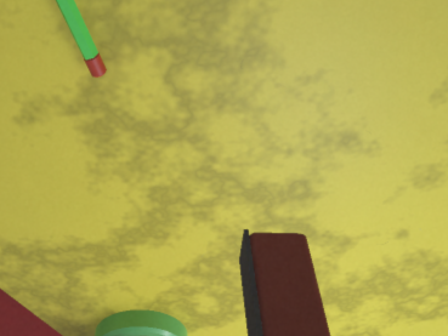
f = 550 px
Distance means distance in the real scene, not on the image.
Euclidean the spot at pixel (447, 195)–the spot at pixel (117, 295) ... 284 mm
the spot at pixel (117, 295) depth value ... 492 mm
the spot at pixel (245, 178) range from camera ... 400 mm
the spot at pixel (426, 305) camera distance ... 529 mm
